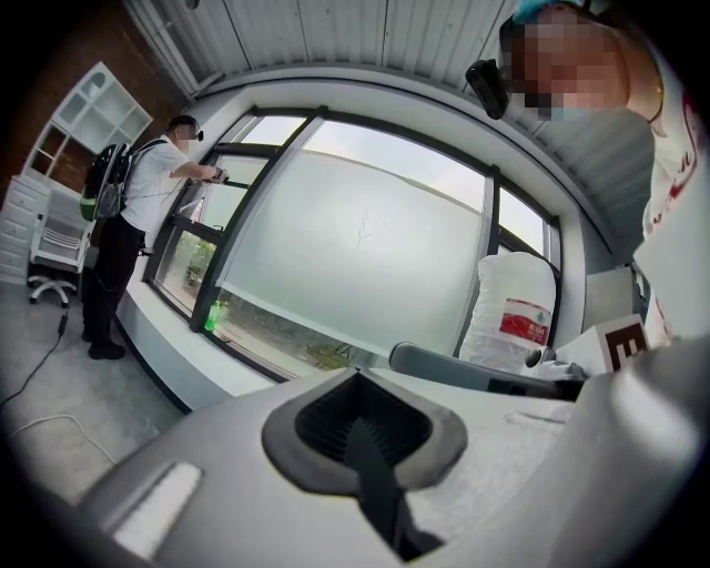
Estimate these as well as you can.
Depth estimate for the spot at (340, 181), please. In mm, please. about 1040 mm
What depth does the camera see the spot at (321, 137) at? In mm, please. about 1127 mm
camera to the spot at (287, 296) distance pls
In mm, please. about 959 mm
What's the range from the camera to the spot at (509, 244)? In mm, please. about 948 mm
